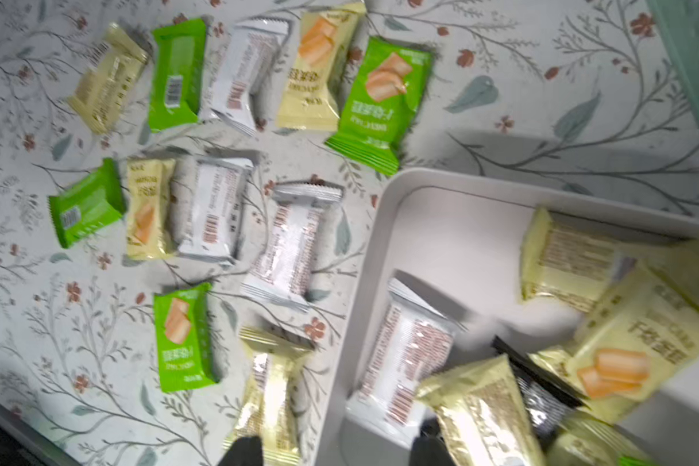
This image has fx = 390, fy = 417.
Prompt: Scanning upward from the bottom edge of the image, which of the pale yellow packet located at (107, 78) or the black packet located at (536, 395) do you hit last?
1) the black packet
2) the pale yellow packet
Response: 2) the pale yellow packet

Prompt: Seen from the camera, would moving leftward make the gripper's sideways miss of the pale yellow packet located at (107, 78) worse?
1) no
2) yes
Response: 1) no

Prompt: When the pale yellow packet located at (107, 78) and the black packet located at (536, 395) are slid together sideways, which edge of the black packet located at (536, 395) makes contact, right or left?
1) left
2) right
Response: 1) left

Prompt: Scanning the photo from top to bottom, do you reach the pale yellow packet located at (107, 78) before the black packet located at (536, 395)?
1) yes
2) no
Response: 1) yes

